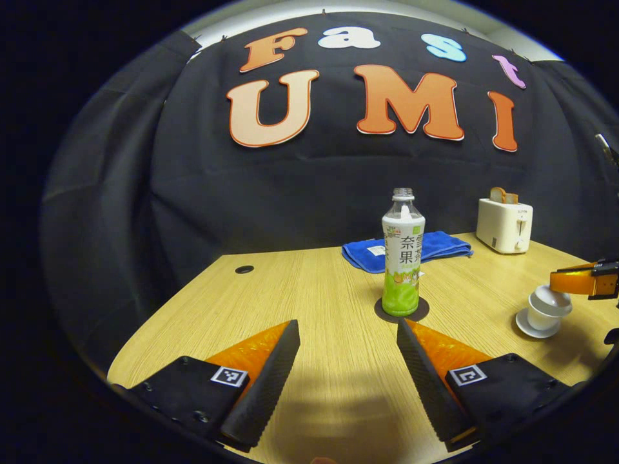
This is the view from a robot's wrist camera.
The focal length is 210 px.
* **estimated 3D distance, the dark coaster @ [423, 309] to the worktop @ [320, 296]:** 210 mm.
* **dist the spot at pixel [436, 98] to the toaster @ [504, 225]:** 539 mm.
* **measured depth of the toaster @ [504, 225]:** 426 mm.
* **the spot at pixel [273, 226] depth from viewpoint:** 678 mm.
* **camera range to the worktop @ [320, 296]:** 412 mm.
* **lens-to-spot at pixel [210, 243] distance:** 683 mm.
* **viewer distance to the spot at pixel [174, 238]:** 660 mm.
